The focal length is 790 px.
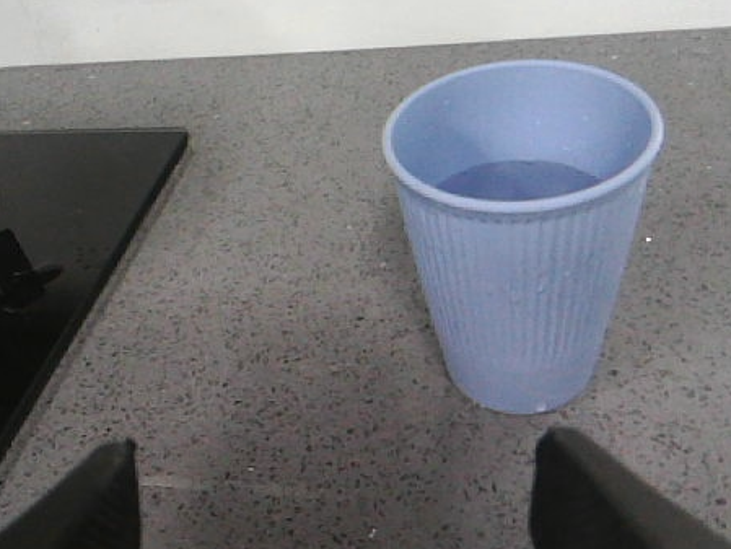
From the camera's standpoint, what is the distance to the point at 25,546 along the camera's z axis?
0.270ft

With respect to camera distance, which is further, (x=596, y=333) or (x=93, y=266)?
(x=93, y=266)

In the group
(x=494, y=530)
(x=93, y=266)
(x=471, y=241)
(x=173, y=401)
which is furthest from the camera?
(x=93, y=266)

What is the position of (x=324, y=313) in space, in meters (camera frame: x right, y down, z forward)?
(-0.018, 0.017, 0.348)

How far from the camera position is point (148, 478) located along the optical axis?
11.62 inches

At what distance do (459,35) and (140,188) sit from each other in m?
0.23

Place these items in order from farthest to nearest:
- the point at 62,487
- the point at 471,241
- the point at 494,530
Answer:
the point at 494,530 > the point at 471,241 > the point at 62,487

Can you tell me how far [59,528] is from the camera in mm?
86

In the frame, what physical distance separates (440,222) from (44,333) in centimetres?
20.7

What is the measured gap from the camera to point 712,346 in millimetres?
308

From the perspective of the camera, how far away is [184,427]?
0.31 meters

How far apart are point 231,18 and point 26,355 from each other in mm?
297

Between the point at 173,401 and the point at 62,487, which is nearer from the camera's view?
the point at 62,487

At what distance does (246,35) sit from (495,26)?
170 mm

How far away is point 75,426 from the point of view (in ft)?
1.05

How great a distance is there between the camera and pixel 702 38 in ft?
1.56

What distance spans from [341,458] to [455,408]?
0.154ft

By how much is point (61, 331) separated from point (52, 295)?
1.08 inches

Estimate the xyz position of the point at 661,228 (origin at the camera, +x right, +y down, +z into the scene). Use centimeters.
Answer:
(13.2, -2.0, 36.2)

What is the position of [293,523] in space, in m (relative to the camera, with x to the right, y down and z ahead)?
(-0.025, 0.085, 0.273)

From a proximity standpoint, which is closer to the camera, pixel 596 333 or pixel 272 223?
pixel 596 333

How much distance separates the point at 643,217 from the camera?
369mm

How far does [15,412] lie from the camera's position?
0.32 m
